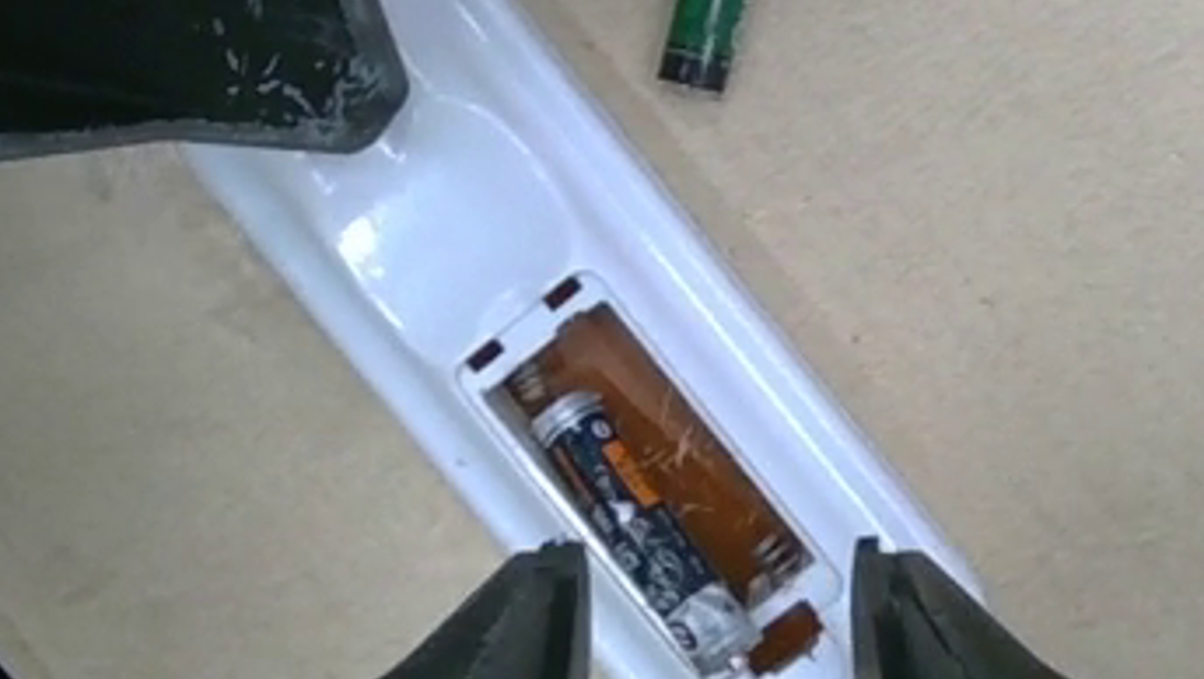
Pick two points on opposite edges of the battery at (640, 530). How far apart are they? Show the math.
Real size ~ 4.3 cm
Opposite edges: (554, 404), (737, 670)
Apparent size = sqrt((737 - 554)**2 + (670 - 404)**2) = 323 px
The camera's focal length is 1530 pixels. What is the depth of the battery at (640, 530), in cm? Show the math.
Depth = focal length * real size / apparent size = 1530 * 4.3 / 323 = 20.4 cm
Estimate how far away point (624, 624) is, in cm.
20.8
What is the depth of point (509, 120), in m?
0.202
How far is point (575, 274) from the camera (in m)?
0.202
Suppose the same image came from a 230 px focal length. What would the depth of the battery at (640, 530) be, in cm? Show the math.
Depth = focal length * real size / apparent size = 230 * 4.3 / 323 = 3.1 cm
